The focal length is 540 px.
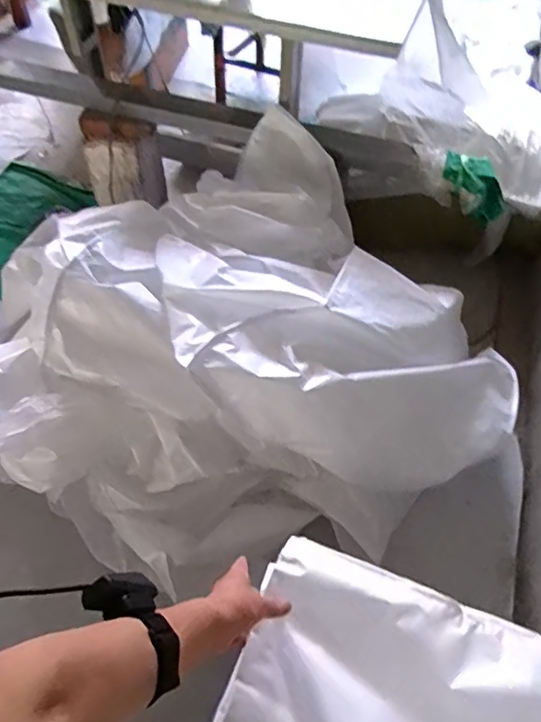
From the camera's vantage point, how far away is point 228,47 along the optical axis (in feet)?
7.72

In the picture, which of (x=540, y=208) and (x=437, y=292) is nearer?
(x=437, y=292)

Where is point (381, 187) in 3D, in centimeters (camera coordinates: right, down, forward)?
(36.7, -57.4, 178.2)

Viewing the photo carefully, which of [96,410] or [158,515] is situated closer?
[96,410]

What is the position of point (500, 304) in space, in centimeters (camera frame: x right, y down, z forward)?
(78.6, -19.4, 184.0)

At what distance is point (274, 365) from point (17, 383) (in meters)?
0.52

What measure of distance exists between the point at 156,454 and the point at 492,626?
0.80 m

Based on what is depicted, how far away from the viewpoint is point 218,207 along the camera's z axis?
4.304 ft

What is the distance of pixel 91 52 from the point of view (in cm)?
182.2

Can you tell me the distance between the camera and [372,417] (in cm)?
107.7

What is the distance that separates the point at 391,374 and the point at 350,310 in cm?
16.0

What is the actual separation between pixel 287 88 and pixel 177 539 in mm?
1349

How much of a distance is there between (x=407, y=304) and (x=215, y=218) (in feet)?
1.60

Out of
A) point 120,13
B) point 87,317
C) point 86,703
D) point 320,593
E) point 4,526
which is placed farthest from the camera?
point 120,13

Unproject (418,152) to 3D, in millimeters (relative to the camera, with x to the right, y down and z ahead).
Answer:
(405, -569, 1473)

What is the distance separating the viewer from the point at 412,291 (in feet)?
4.26

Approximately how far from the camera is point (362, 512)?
1.28 m

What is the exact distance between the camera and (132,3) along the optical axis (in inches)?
62.33

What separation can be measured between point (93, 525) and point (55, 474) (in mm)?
284

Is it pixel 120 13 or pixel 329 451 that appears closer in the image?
pixel 329 451

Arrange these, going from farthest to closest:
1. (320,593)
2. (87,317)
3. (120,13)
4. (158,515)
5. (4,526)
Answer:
(120,13) → (4,526) → (158,515) → (87,317) → (320,593)

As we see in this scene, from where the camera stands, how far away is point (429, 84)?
1.82m

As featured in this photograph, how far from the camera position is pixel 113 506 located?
3.974 ft
